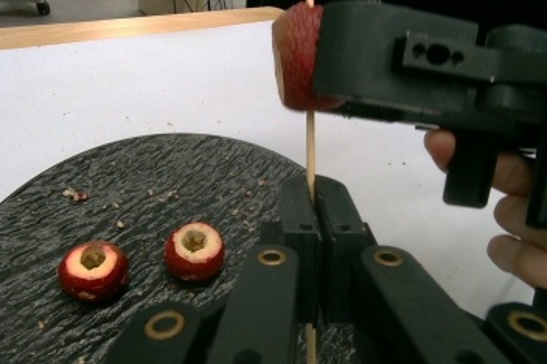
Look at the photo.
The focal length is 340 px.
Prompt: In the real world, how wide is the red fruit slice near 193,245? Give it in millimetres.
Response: 29 millimetres

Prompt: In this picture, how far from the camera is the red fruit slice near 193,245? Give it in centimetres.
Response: About 17.9 centimetres.

